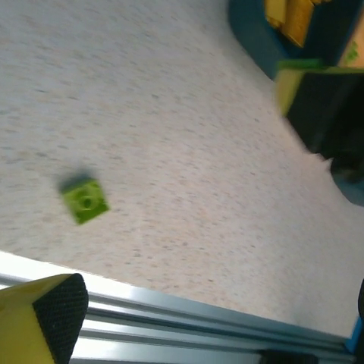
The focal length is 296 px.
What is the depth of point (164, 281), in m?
0.351
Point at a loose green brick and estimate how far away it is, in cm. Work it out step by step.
Pixel: (86, 199)
Edges: (77, 183), (94, 217)
Size in the image = √((94 - 77)² + (217 - 183)²) = 38 px
Physical size ≈ 3.4 cm
Depth = focal length · physical size / size in the image = 296 · 3.4 / 38 = 26.5 cm
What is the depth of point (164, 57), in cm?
30.9
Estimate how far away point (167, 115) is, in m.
0.322
